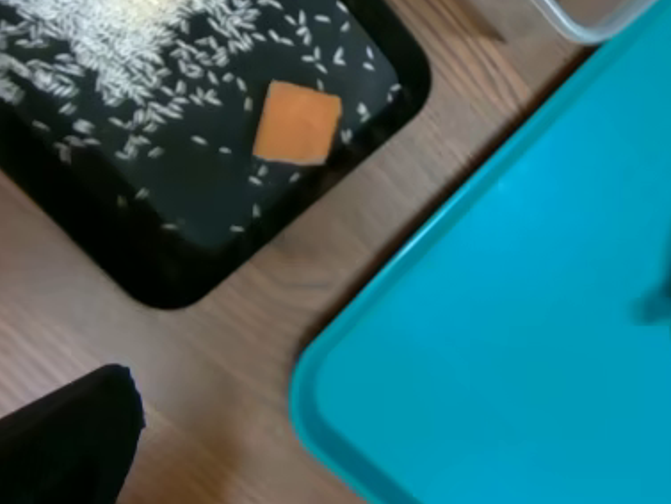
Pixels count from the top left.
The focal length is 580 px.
the black tray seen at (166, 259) offset from gripper (L/R) - left: 134 millimeters
the black tray forward separation from the jaw tips along the gripper's axis - 193 millimeters
the orange cube L-R distance from jaws - left: 58 millimeters
the orange cube forward offset from fingertips along the gripper's axis - 211 millimeters
